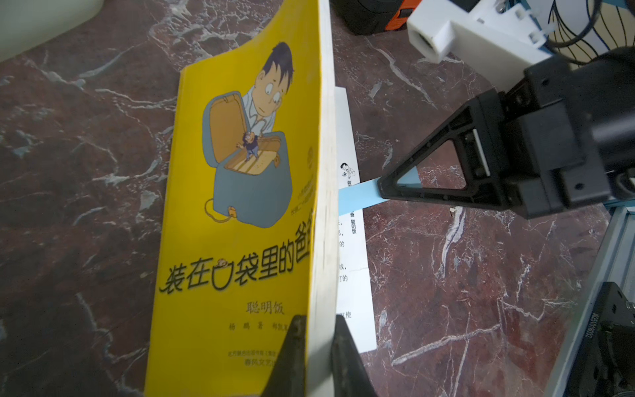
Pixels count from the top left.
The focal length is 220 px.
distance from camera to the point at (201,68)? 17.9 cm
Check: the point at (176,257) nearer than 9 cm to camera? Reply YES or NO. NO
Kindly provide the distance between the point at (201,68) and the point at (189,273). 14.8 cm
